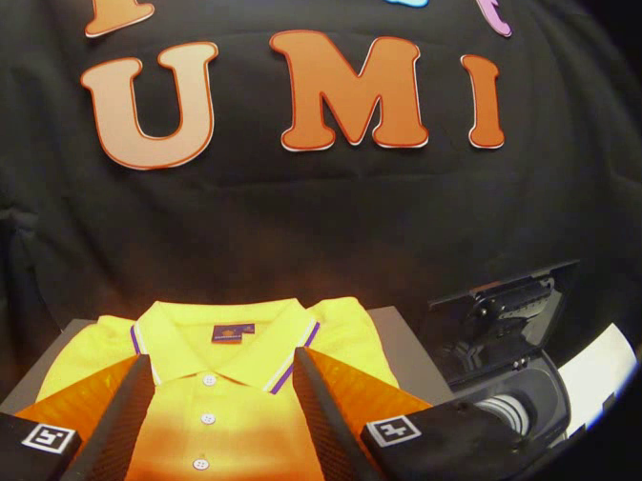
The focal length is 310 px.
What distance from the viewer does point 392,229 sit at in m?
0.76

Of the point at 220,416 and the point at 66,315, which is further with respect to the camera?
the point at 66,315

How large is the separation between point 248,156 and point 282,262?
11.65 inches

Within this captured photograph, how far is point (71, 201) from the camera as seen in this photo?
580mm

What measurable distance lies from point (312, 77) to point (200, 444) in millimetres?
720

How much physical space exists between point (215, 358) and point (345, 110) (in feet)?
1.98

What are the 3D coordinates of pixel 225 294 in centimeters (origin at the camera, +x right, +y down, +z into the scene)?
(-23.6, 16.1, 74.6)

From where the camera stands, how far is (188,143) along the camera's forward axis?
1.930ft

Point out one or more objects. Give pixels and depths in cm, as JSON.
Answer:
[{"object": "grey worktop", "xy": [414, 353], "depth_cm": 28.8}, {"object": "yellow polo shirt", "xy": [214, 353], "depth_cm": 29.0}]

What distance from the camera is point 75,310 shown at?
2.238ft

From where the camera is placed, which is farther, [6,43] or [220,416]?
[6,43]

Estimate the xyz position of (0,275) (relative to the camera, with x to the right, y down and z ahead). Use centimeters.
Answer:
(-81.6, 13.1, 46.8)

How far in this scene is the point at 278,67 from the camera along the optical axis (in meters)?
0.56

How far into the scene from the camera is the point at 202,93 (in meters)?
0.55

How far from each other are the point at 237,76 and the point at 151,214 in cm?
42.0

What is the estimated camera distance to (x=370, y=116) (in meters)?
0.64

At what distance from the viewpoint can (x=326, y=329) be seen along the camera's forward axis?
0.32 metres

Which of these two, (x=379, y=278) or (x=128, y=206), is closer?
(x=128, y=206)
